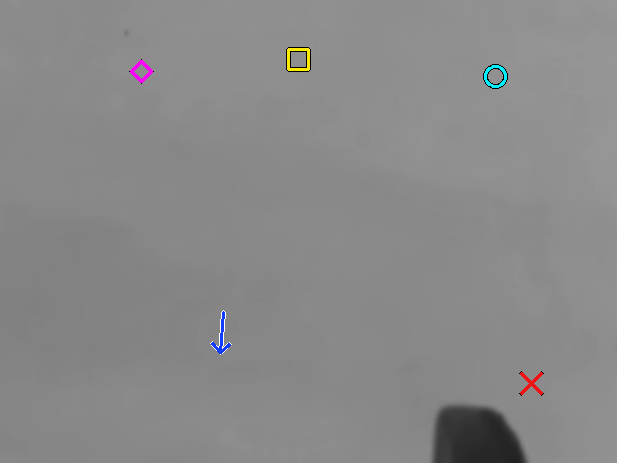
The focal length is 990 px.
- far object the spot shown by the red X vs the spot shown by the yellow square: the spot shown by the yellow square
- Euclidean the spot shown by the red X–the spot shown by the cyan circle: 0.18 metres
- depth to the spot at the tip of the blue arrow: 0.46 metres
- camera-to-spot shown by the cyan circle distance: 0.55 metres
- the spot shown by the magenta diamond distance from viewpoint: 0.55 metres
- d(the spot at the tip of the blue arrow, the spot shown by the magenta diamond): 0.18 metres
